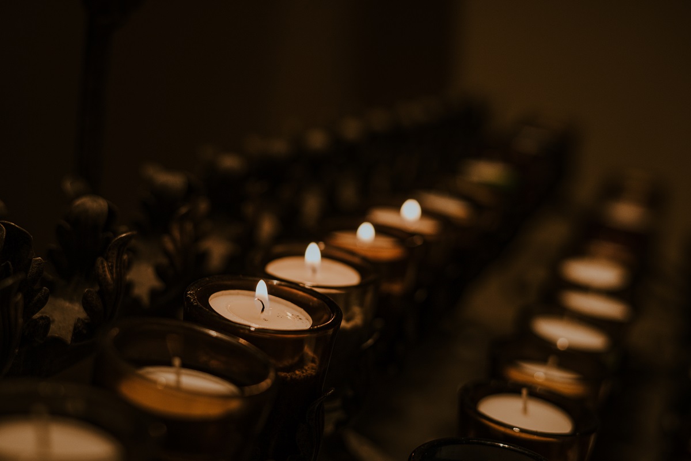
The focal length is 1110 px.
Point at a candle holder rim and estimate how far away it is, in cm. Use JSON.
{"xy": [204, 331], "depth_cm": 36.8}
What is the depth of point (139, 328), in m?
0.36
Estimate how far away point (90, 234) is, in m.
0.43
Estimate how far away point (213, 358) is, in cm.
37.3
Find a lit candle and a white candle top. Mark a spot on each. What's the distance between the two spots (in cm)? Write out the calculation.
Lit candle: at (259, 309), depth ≈ 41.5 cm
White candle top: at (190, 381), depth ≈ 37.1 cm
Offset in the image plane ≈ 2.9 cm
Depth offset = 41.5 − 37.1 = 4.4 cm
Straight-line distance = √(offset in the image plane² + depth offset²) = √(2.9² + 4.4²) = 5.3 cm
